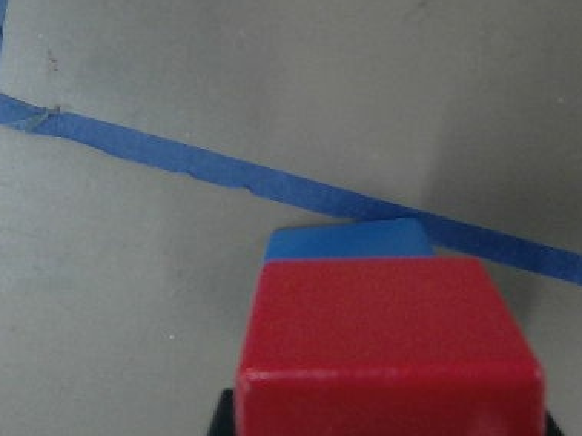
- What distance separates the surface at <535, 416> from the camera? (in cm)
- About 11.5 centimetres
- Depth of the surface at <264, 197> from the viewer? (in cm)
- About 22.6 centimetres
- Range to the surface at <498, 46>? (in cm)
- About 20.8 centimetres
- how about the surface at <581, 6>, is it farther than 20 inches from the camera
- No
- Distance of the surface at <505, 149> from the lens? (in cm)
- About 21.7 centimetres
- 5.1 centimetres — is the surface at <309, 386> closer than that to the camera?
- No
